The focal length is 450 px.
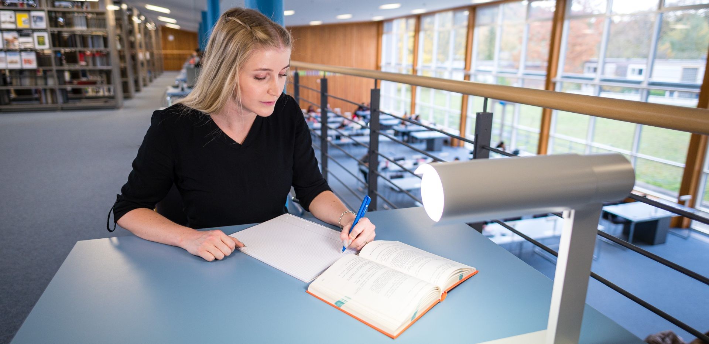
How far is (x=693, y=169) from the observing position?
20.7 feet

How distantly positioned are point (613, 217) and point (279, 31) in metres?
6.48

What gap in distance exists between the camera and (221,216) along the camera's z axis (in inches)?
47.3

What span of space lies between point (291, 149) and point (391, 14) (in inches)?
471

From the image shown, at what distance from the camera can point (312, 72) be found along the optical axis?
49.5 ft

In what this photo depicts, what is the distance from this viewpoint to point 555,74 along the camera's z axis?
854cm

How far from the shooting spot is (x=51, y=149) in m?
4.49

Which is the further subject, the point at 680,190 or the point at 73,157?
the point at 680,190

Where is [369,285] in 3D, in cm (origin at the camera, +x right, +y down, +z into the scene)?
(2, 18, 73)

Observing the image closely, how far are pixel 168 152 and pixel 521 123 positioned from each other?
32.1 ft

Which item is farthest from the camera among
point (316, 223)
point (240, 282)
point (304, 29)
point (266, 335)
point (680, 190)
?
point (304, 29)

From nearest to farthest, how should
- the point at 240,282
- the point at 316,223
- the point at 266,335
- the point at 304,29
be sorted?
the point at 266,335, the point at 240,282, the point at 316,223, the point at 304,29

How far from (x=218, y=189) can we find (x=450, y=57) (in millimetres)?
11324

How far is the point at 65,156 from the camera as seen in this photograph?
4207mm

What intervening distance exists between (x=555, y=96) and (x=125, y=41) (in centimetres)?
969

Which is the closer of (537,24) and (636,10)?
(636,10)

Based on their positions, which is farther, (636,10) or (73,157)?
(636,10)

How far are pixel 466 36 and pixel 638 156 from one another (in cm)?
505

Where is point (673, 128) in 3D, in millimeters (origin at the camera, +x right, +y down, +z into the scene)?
(525, -72, 745)

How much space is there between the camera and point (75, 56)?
7293mm

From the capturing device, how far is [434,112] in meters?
12.8

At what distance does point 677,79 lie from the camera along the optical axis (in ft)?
21.1

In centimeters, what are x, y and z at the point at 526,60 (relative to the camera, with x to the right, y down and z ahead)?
(353, -229, 932)
